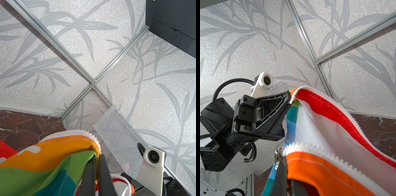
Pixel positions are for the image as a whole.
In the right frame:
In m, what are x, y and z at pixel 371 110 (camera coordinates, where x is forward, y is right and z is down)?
(0.676, 0.414, 0.069)

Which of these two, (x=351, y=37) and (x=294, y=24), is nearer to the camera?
(x=351, y=37)

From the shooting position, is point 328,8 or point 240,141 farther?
point 328,8

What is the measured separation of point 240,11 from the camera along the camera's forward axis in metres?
0.647

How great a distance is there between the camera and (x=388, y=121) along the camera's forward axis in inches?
21.73

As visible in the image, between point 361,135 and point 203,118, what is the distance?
302 mm

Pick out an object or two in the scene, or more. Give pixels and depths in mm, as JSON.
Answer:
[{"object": "metal zipper slider", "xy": [278, 153], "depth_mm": 101}]

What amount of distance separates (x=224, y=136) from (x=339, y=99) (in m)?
0.771

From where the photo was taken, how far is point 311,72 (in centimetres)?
84.0

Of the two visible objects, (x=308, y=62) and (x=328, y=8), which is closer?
(x=328, y=8)

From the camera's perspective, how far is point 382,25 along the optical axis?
0.422m

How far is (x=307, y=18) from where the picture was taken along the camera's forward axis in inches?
28.20

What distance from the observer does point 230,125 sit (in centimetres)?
23.3

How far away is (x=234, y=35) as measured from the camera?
0.632 meters

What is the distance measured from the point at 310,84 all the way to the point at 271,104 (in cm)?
65.6

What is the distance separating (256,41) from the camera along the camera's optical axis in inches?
26.94

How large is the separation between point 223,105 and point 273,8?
29.84 inches

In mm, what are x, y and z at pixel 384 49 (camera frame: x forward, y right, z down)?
(490, 349, -183)
